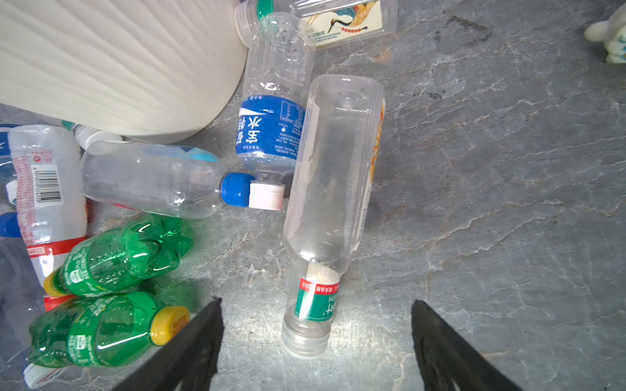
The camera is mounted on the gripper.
If the long bottle at pixel (337, 155) were knocked directly away from the yellow cap at pixel (170, 319), would it slide toward the left or right edge of the picture?
right
In the camera image, the blue cap at pixel (235, 182) is present on which side of the long bottle at pixel (337, 155): right or left?
left
If a horizontal line sweeps down the photo from its top edge, which would it touch first, the green-labelled bottle at pixel (96, 331) or the blue cap at pixel (235, 182)?
the blue cap
The arm sets a ruler down so it separates the blue cap at pixel (235, 182) from the green-labelled bottle at pixel (96, 331). Which side of the ruler is the green-labelled bottle at pixel (96, 331) on in the image, left or right?
left
